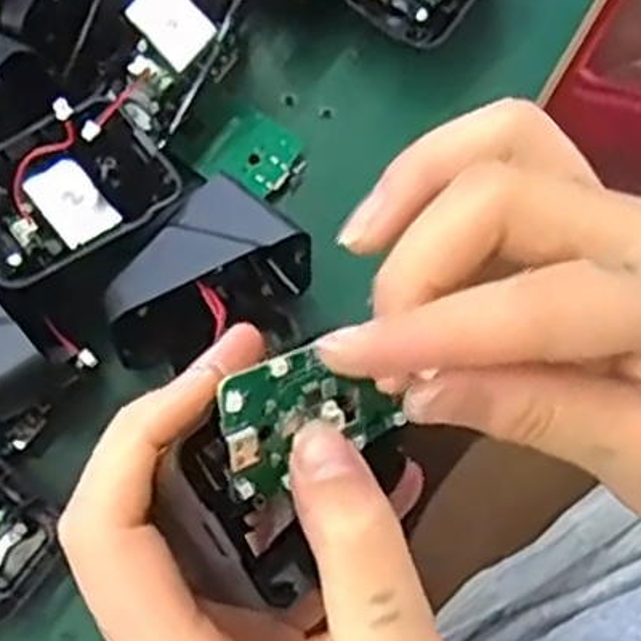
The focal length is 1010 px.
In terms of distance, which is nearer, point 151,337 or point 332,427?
point 332,427

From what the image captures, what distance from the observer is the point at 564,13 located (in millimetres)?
389

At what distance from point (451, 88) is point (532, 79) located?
32mm

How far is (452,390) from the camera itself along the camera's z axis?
21.5 cm

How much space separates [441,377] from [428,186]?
0.047 meters

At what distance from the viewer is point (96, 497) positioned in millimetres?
203

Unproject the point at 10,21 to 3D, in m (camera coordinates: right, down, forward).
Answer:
(-0.101, -0.097, 0.327)

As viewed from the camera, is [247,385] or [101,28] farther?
[101,28]

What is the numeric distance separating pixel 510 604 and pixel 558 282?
0.229m

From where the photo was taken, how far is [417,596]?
0.216 meters

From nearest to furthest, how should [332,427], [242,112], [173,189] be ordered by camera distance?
[332,427], [173,189], [242,112]

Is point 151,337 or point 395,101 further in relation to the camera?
point 395,101

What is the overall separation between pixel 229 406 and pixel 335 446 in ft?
0.094

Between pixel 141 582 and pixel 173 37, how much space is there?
0.208 metres

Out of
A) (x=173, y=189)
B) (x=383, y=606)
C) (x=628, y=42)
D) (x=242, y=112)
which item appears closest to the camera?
(x=383, y=606)

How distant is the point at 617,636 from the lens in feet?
1.240

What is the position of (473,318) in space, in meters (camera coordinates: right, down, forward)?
(0.031, 0.000, 0.211)

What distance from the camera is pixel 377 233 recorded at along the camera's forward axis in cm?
23.4

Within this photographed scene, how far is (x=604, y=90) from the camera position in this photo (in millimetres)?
1002

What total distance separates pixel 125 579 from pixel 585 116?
91.5 centimetres

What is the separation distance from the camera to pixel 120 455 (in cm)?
20.6

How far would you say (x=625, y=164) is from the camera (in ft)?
3.527

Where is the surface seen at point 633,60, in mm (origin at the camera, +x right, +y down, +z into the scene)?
(373, -311, 1246)
